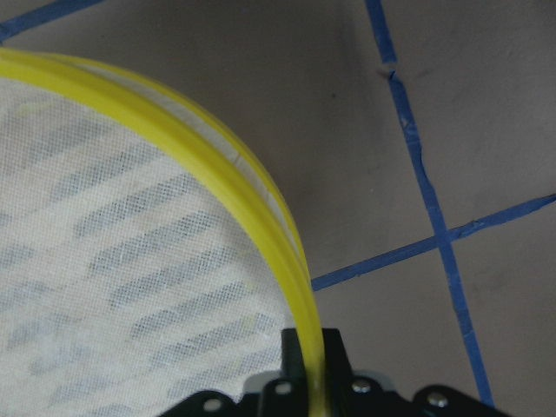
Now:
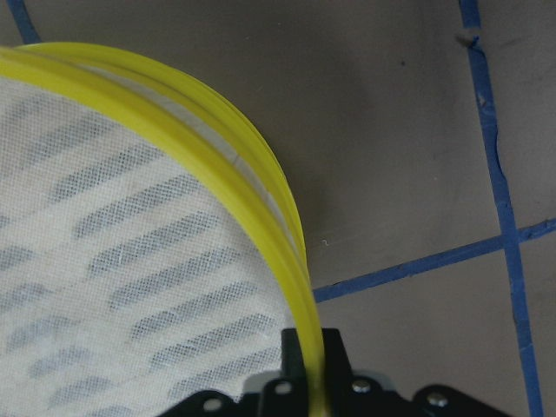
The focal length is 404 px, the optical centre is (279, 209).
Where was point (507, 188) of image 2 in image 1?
[435, 195]
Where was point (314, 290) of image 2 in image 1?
hidden
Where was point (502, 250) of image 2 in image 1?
[437, 249]
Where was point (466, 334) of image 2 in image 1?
[413, 324]
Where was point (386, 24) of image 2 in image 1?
[316, 65]
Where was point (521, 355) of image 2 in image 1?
[465, 341]
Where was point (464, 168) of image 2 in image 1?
[395, 180]
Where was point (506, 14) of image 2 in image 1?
[417, 50]
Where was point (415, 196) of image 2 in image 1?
[356, 207]
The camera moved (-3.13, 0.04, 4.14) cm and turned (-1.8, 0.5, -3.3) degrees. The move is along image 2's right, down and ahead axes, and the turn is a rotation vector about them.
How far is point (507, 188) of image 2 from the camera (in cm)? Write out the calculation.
Same point in image 1: (435, 195)
Lens distortion: small
Corrected for the turn = (435, 195) rotated by (1.8, -0.5, 3.3) degrees = (432, 191)
Disparity in x = 432 - 507 = -75 px
Pixels from centre = 432 - 279 = 153 px
Depth = (focal length * move right - pixels from centre * move ahead) / disparity = (404 * (-3.13) - 153 * 4.14) / (-75) = (-1264.52 - 633.42) / (-75) = -1897.94 / (-75) = 25.3 cm
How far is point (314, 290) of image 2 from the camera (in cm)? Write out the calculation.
Same point in image 1: hidden, so can't triangulate
Depth by eye: about 26.4 cm
